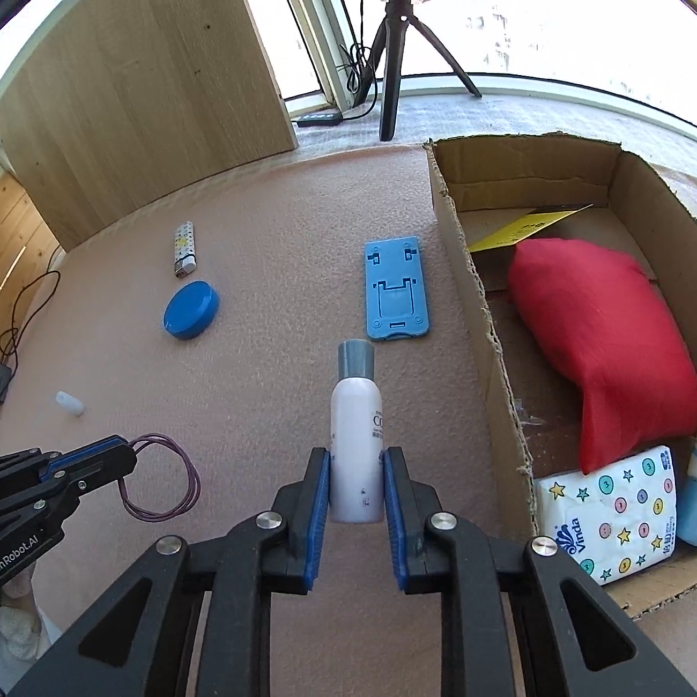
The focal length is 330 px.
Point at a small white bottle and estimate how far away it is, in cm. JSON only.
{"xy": [355, 402], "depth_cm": 12.1}
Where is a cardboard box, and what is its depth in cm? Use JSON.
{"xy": [486, 180], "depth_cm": 18.9}
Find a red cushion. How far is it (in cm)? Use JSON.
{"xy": [587, 303], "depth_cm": 11.5}
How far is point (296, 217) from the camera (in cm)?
26.3
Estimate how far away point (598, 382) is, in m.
0.100
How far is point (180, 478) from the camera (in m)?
0.187
